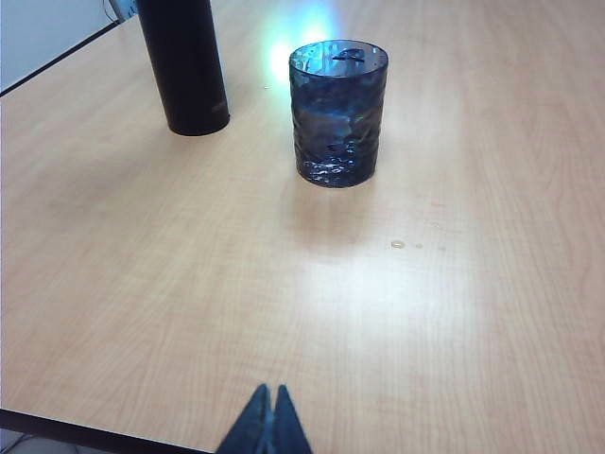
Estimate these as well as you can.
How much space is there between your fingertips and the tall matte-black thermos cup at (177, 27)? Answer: approx. 364 mm
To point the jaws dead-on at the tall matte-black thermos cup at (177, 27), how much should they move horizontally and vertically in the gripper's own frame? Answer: left: 112 mm and up: 32 mm
